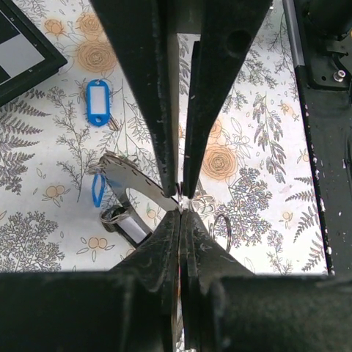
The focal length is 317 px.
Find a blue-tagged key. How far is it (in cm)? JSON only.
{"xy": [97, 102], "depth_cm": 31.5}
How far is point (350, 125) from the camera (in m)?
0.38
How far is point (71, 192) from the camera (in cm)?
29.2
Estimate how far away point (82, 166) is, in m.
0.30
